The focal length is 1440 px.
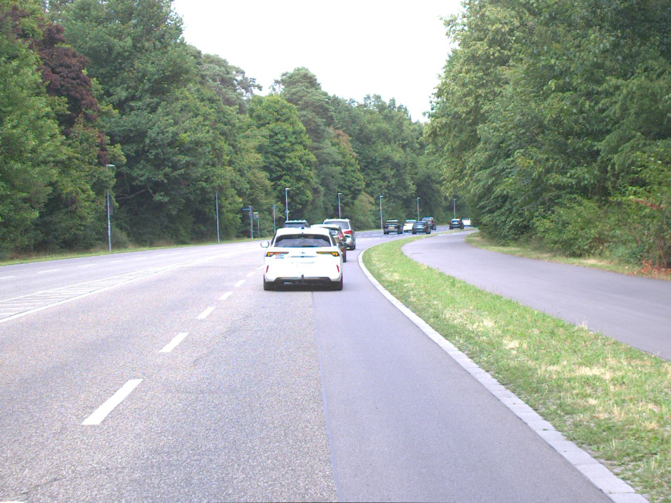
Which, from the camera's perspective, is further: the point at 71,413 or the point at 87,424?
the point at 71,413

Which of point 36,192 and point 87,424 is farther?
point 36,192

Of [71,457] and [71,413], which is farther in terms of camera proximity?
[71,413]

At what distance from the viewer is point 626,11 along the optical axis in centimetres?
4662

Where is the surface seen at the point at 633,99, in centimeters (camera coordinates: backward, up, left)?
(-4153, 436, -860)

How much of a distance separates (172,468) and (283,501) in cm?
126

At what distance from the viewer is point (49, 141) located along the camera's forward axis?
6852cm

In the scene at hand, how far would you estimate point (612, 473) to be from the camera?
8829 millimetres

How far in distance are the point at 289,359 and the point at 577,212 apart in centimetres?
3044

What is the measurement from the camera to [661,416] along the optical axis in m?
10.9

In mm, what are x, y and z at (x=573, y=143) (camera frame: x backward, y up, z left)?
(-49181, 3667, -8133)

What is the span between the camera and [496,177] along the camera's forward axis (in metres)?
70.0

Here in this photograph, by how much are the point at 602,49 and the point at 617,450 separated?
37.5m

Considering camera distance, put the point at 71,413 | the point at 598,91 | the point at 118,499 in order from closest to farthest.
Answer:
the point at 118,499 → the point at 71,413 → the point at 598,91

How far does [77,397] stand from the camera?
12.4 metres

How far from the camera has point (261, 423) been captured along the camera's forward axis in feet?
34.9

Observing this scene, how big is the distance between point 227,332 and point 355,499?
11.6 m

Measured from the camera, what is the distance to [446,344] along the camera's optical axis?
1771 cm

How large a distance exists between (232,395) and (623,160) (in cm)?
3066

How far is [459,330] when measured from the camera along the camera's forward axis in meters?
19.3

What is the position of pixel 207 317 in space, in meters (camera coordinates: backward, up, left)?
(-22.34, -1.03, 1.99)

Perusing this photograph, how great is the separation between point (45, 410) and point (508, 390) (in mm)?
4211

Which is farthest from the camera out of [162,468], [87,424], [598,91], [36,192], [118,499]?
[36,192]
